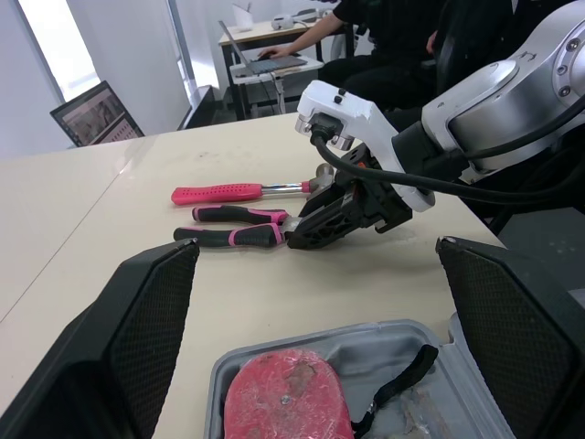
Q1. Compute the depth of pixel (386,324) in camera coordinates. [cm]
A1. 20.5 cm

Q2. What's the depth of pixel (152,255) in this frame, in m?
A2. 0.081 m

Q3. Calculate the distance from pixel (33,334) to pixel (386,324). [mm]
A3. 250 mm

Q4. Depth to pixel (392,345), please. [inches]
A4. 7.8 in

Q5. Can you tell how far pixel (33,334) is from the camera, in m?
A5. 0.262 m

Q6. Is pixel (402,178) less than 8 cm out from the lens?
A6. No

